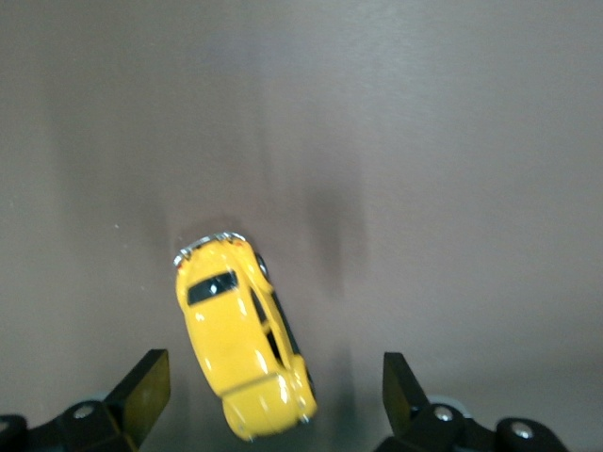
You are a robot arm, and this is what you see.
> Determine if the car at <252, 363> is positioned left of the end effector. Answer yes or no.
yes
> Distance of the car at <252, 363> from the lens (centimetres)?
17.6 cm
